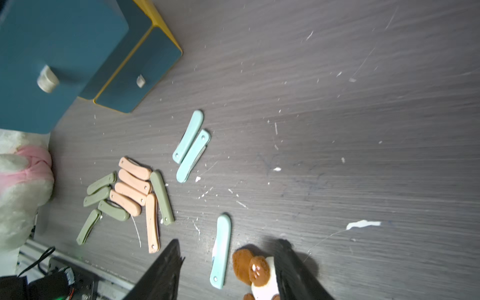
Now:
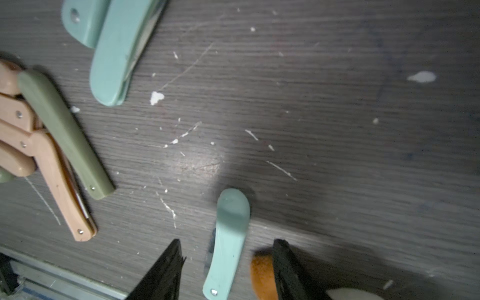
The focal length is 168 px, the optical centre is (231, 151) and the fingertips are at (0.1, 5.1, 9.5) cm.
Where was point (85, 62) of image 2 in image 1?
[176, 168]
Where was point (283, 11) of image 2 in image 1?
[237, 152]
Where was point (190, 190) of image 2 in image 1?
[207, 218]
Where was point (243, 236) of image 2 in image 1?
[228, 239]
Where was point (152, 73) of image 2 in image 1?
[197, 170]
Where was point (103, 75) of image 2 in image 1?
[181, 172]
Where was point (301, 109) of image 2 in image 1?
[245, 180]
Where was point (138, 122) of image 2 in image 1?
[190, 188]
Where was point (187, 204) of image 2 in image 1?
[205, 225]
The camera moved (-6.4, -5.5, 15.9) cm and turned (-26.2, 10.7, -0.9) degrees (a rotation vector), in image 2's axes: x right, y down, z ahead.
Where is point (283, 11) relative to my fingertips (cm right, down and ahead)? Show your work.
Same point in image 1: (237, 152)
Lens distortion: small
With the camera's turn undone = (237, 152) rotated by (26.2, -10.7, 0.9) degrees = (204, 69)
Shift in x = 204 - 283 = -79 px
Pixels from centre = 204 - 231 = -27 px
Depth = (focal length * move right - pixels from centre * move ahead) / shift = (168 * (-6.4) - (-27) * 15.9) / (-79) = (-1075.2 - (-429.3)) / (-79) = -645.9 / (-79) = 8.2 cm
Right of the camera ≈ 2.6 cm
Down from the camera ≈ -6.4 cm
From the fingertips = (right, down, depth) - fingertips = (2.6, -6.4, 8.2) - (0.1, 5.1, 9.5) = (2.5, -11.5, -1.3) cm
If I closed now, would that point be between the fingertips? no
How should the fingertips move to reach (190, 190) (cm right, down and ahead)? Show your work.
Same point in image 1: (207, 218)
Lens distortion: small, but non-square pixels can throw off triangulation
Depth ≈ 12.2 cm
Right of the camera = (x - centre x) * depth / focal length = (190 - 231) * 12.2 / 168 = -3.0 cm
Down from the camera = (y - centre y) * depth / focal length = (190 - 151) * 12.2 / 168 = 2.8 cm
From the fingertips = (right, down, depth) - fingertips = (-3.0, 2.8, 12.2) - (0.1, 5.1, 9.5) = (-3.1, -2.3, 2.7) cm
If I closed now, would that point be between the fingertips? no
